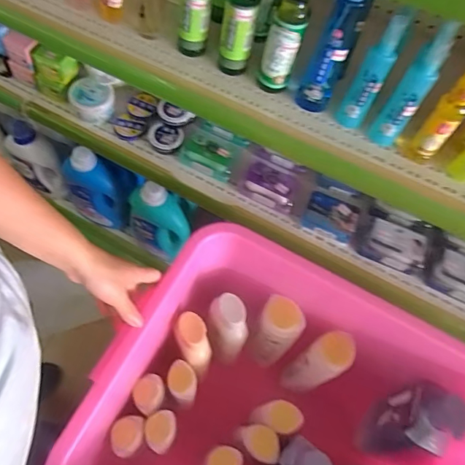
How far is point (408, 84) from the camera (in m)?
0.549
